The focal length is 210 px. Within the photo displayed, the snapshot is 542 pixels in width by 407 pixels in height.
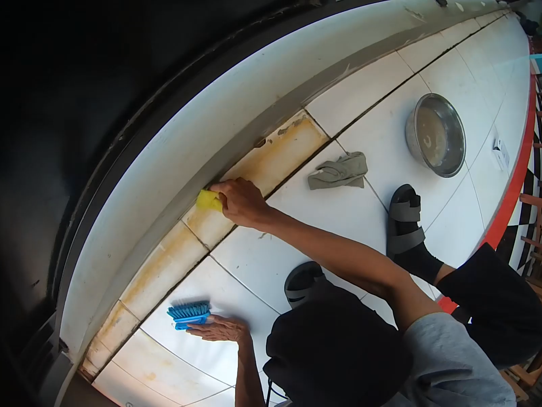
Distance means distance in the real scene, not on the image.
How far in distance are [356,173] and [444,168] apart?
29.9 centimetres

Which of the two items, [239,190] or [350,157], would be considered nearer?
[239,190]

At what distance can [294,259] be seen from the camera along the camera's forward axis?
48.1cm

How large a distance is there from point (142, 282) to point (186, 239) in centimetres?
21.6

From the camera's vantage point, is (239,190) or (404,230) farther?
(404,230)

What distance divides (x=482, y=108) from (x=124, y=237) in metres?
1.213

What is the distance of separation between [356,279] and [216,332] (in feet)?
1.304

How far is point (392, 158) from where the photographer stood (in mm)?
469

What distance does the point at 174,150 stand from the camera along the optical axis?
24.3 centimetres

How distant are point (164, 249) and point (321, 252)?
0.400 metres

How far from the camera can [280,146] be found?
0.471 m

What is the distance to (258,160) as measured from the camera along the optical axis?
0.473 meters

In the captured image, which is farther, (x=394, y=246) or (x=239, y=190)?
(x=394, y=246)

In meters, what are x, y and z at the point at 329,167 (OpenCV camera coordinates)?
(0.125, -0.077, 0.431)

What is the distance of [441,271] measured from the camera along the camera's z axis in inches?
13.55

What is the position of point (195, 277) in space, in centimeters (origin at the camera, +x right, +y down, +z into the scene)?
(-19.5, 18.4, 48.3)

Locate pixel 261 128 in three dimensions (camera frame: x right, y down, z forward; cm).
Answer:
(-2.4, -17.3, 45.9)

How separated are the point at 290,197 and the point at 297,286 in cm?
21.1

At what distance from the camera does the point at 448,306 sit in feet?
1.711

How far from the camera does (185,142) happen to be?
24.2 centimetres

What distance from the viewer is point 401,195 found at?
0.414 metres
